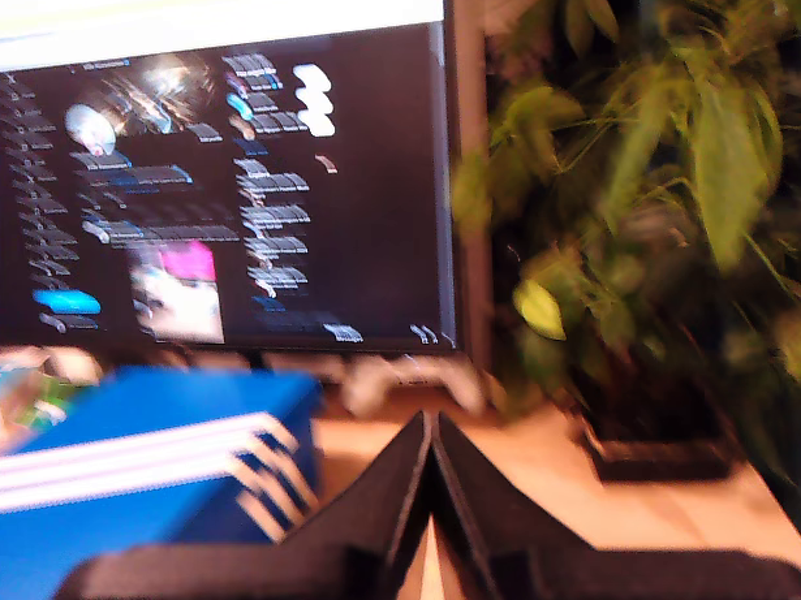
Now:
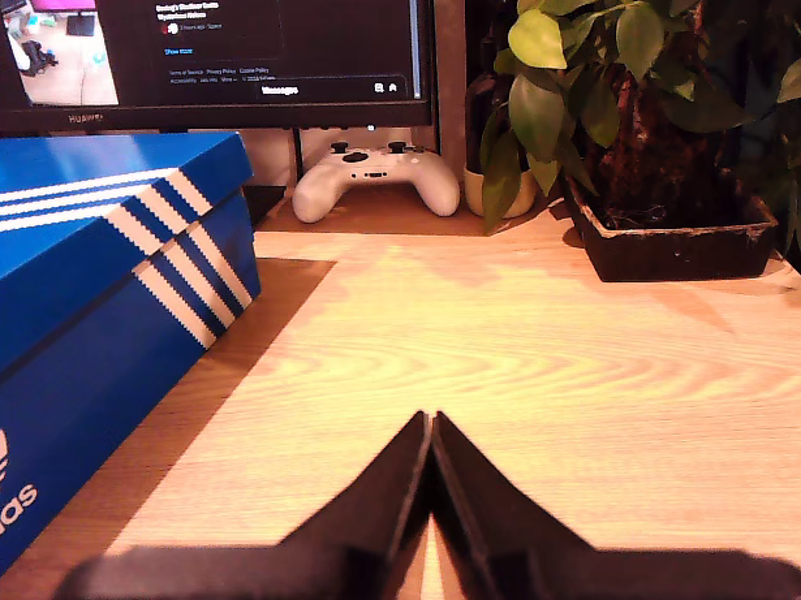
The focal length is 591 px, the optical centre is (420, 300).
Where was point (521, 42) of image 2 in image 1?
[532, 314]
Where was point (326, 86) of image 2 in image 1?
[384, 337]
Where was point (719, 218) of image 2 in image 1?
[693, 427]
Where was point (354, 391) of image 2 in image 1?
hidden
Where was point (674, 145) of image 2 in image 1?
[649, 374]
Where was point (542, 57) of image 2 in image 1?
[548, 329]
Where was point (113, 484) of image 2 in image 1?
out of view
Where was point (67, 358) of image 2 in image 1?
hidden
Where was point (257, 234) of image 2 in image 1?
[320, 430]
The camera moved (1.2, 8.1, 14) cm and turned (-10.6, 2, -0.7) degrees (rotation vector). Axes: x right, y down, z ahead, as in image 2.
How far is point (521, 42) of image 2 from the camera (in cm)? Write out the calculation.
Same point in image 1: (532, 314)
Lens distortion: small
Without the rotation = (532, 314) rotated by (10.6, -2, 0.7) degrees = (512, 205)
Shift in y = 205 − 42 = 163 px
Pixels from centre = 205 − 300 = -95 px
Depth = (focal length × move down − pixels from centre × move ahead) ÷ shift = (591 × 8.1 − (-95) × 14) ÷ 163 = (4787.1 − (-1330)) ÷ 163 = 6117.1 ÷ 163 = 37.5 cm
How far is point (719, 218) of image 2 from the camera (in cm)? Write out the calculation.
Same point in image 1: (693, 427)
Lens distortion: small
Without the rotation = (693, 427) rotated by (10.6, -2, 0.7) degrees = (662, 318)
Shift in y = 318 − 218 = 100 px
Pixels from centre = 318 − 300 = 18 px
Depth = (focal length × move down − pixels from centre × move ahead) ÷ shift = (591 × 8.1 − 18 × 14) ÷ 100 = (4787.1 − 252) ÷ 100 = 4535.1 ÷ 100 = 45.4 cm
